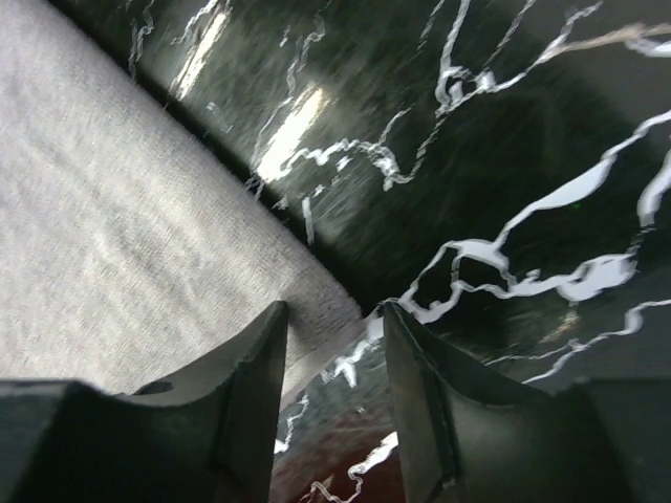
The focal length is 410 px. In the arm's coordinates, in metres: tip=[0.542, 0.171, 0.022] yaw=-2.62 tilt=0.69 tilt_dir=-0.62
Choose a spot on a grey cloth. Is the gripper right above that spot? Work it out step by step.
Grey cloth: pixel (141, 256)
Going straight down, the gripper lands at: (340, 303)
Error right in the picture ~ -0.088 m
Error up in the picture ~ 0.013 m
Picture right, in the arm's axes = (cos(yaw), sin(yaw)) = (cos(-2.62), sin(-2.62)) = (-0.867, -0.498)
Picture up, in the arm's axes = (-sin(yaw), cos(yaw)) = (0.498, -0.867)
Move = error right * picture right + error up * picture up = -0.088 * (-0.867, -0.498) + 0.013 * (0.498, -0.867) = (0.083, 0.033) m
Target = tip + move = (0.542, 0.171) + (0.083, 0.033) = (0.625, 0.204) m
Length of the move = sqrt(0.083**2 + 0.033**2) = 0.089 m
Lined up (within 0.02 m)? 0.089 >= 0.02, so no
